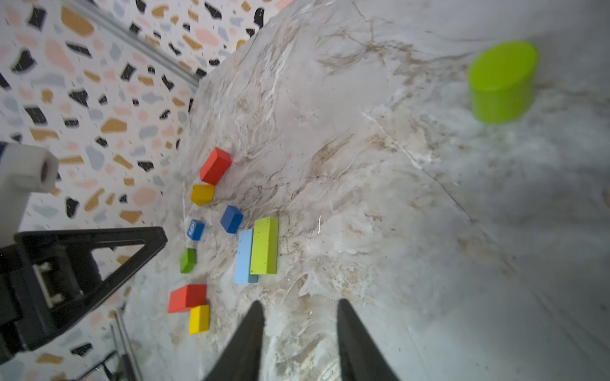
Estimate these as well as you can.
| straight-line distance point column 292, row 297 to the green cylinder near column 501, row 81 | 22.2 cm |
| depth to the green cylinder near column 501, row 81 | 11.8 cm |
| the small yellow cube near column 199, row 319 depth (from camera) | 29.7 cm |
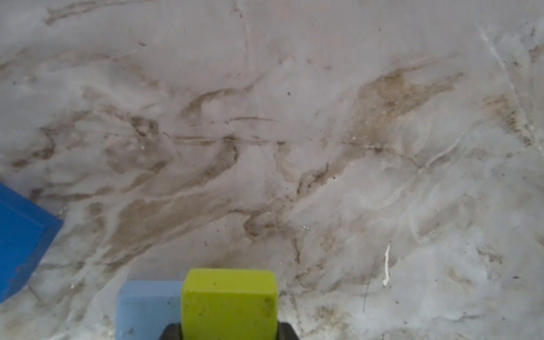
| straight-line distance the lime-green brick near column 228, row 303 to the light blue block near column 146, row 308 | 3.7 cm |
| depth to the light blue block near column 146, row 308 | 9.7 cm |
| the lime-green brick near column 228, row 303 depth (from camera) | 8.4 cm |
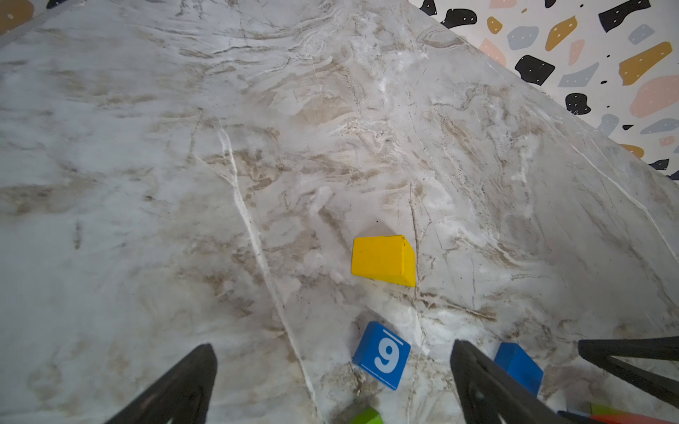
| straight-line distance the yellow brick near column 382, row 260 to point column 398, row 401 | 9.3 cm |
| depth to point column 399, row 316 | 19.2 cm |
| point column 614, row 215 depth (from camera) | 32.8 cm |
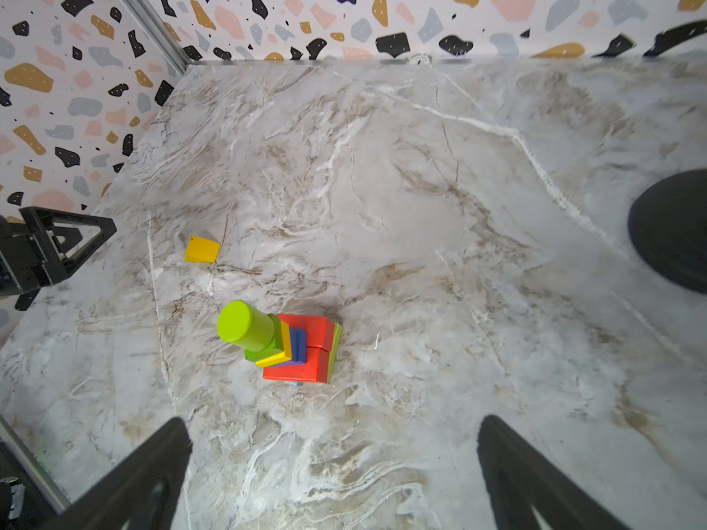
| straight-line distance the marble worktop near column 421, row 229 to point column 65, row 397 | 54.9 cm |
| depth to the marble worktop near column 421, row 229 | 36.2 cm |
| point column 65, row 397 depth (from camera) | 40.6 cm |
